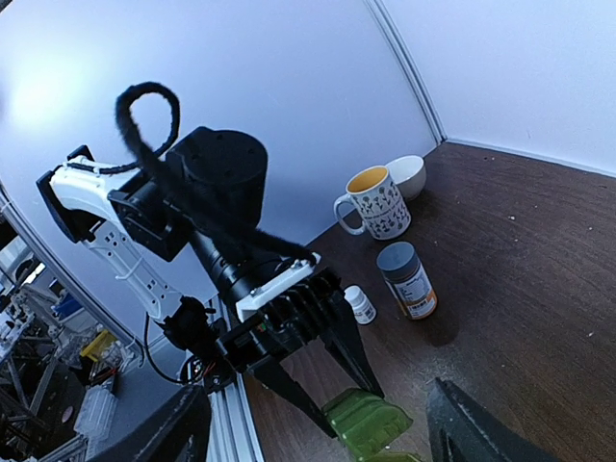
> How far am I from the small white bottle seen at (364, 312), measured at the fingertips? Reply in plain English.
Straight-line range from the fingertips to the small white bottle seen at (364, 312): 15.5 inches.
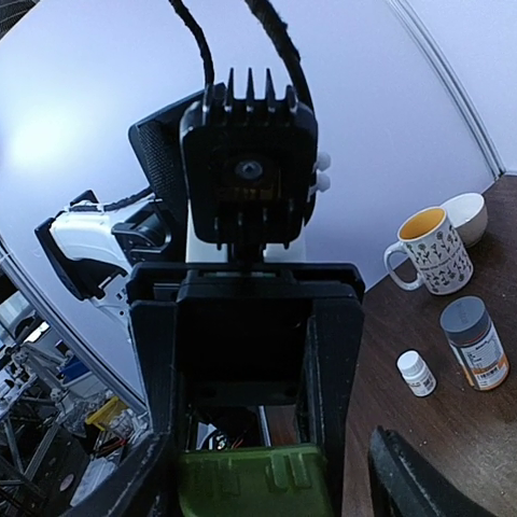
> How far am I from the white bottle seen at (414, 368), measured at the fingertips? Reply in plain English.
Straight-line range from the fingertips to the white bottle seen at (414, 368): 14.2 inches.
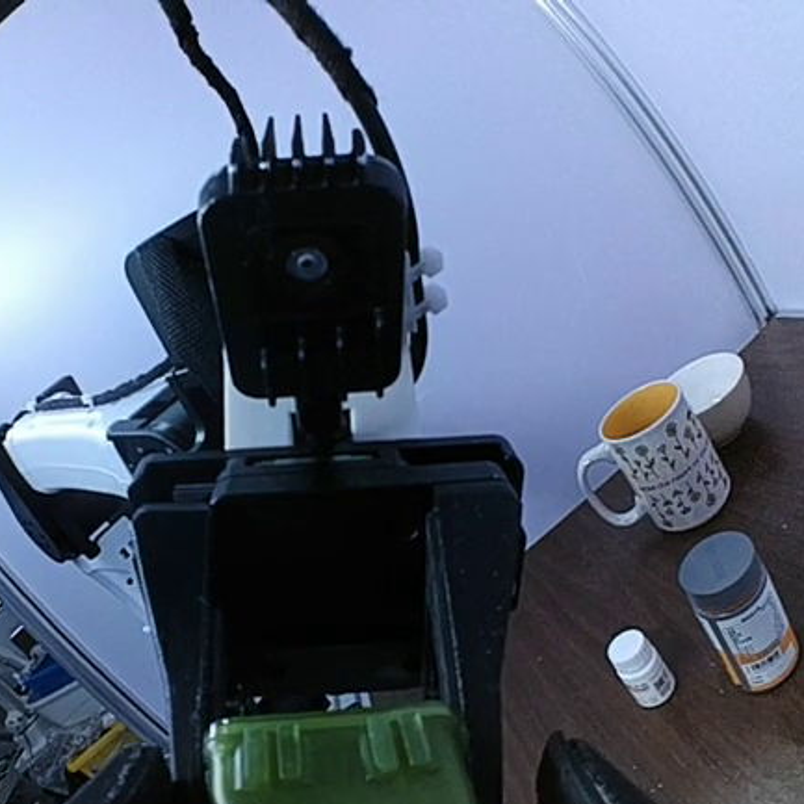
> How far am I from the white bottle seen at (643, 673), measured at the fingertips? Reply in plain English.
Straight-line range from the fingertips to the white bottle seen at (643, 673): 14.8 inches.
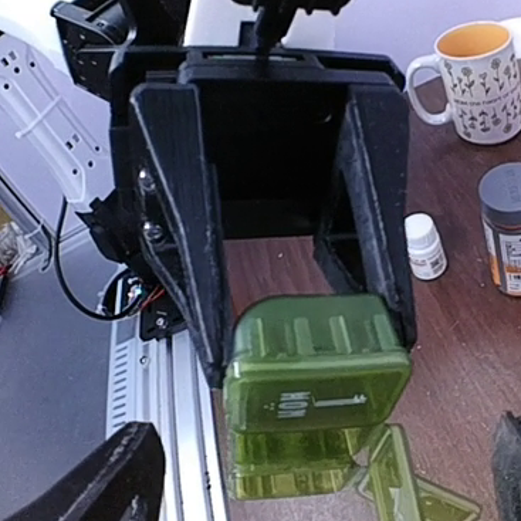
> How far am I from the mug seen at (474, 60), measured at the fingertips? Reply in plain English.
Straight-line range from the fingertips to the mug seen at (474, 60): 17.2 inches.
